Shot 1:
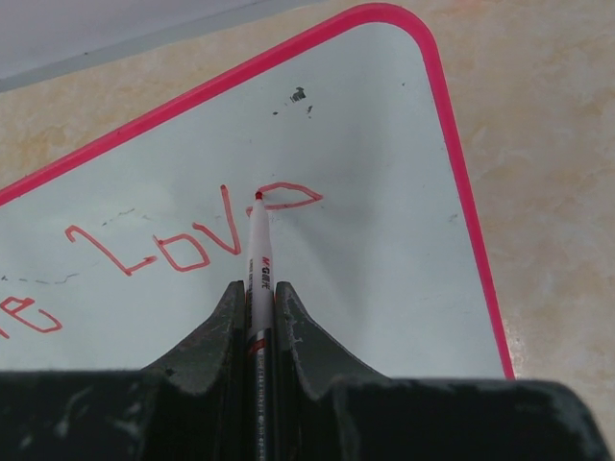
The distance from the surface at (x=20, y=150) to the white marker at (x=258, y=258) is 50.8 centimetres.
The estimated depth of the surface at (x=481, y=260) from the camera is 21.4 centimetres.
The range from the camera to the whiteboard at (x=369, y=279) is 22.0 centimetres.
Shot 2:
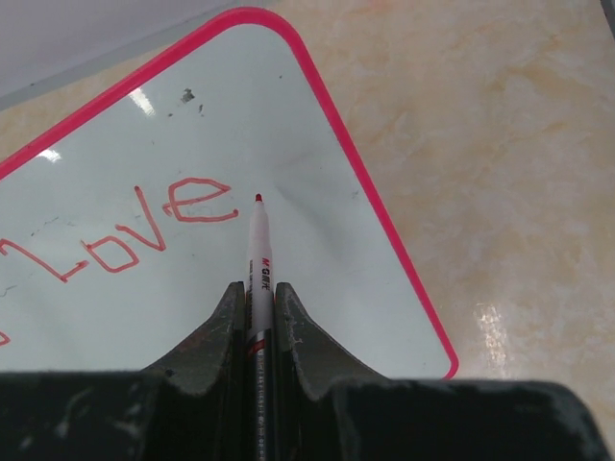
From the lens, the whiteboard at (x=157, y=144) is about 18.4 centimetres away.
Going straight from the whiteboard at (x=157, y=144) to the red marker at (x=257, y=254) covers 7.9 centimetres.
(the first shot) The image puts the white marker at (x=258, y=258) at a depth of 14.4 centimetres.
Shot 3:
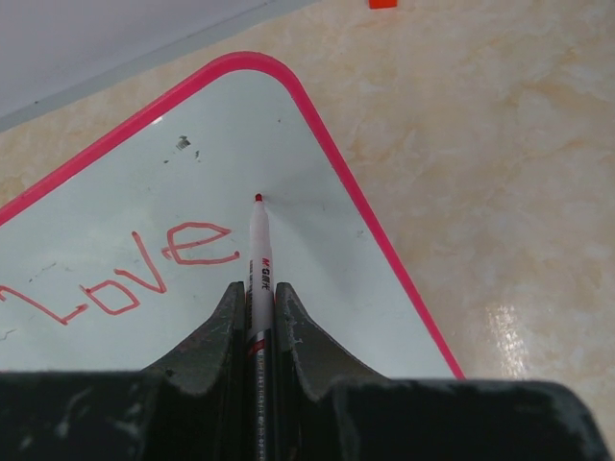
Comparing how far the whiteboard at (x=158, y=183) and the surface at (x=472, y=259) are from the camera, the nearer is the whiteboard at (x=158, y=183).
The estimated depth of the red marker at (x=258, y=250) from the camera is 14.7 centimetres.
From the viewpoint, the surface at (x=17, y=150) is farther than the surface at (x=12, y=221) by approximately 31.9 centimetres.
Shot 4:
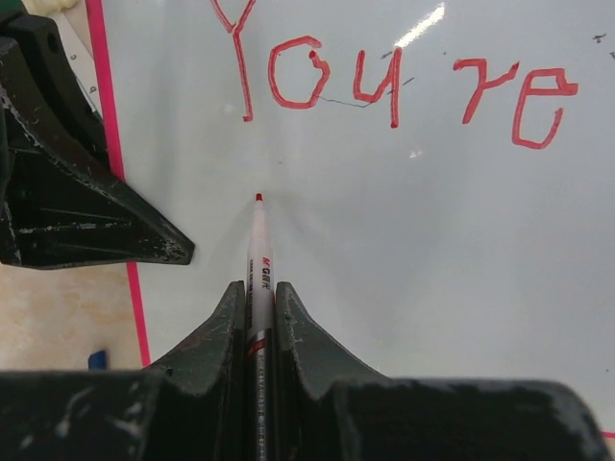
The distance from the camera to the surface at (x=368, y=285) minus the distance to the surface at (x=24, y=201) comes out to 6.0 centimetres.
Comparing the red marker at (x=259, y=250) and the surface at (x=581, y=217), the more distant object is the surface at (x=581, y=217).
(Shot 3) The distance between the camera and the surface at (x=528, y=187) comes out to 34.4 centimetres.
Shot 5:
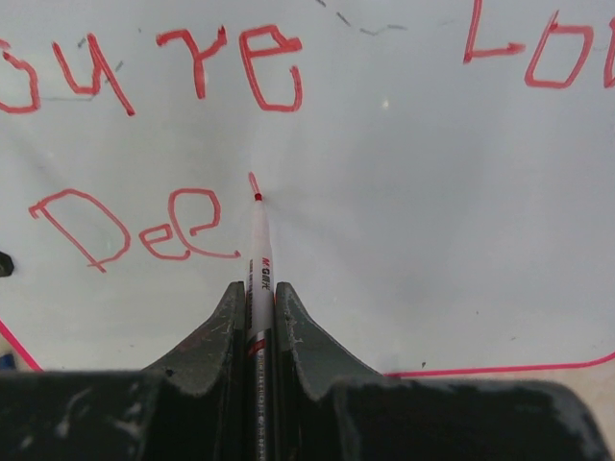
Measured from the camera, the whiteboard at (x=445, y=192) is 19.7 centimetres away.
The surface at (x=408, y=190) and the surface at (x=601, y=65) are 8.3 centimetres apart.
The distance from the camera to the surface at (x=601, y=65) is 16.2 centimetres.
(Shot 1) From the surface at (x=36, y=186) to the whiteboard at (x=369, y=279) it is 16.7 centimetres.
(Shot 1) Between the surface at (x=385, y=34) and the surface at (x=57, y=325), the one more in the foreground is the surface at (x=385, y=34).
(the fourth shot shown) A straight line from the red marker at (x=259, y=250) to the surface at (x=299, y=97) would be 6.3 centimetres long.
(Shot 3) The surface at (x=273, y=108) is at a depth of 16.2 centimetres.
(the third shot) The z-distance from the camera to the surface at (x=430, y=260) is 35.5 centimetres.
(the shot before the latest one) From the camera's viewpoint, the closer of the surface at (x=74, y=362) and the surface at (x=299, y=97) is the surface at (x=299, y=97).
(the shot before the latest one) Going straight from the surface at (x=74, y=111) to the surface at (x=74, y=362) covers 22.0 centimetres.
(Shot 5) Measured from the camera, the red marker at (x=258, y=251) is 15.6 centimetres away.
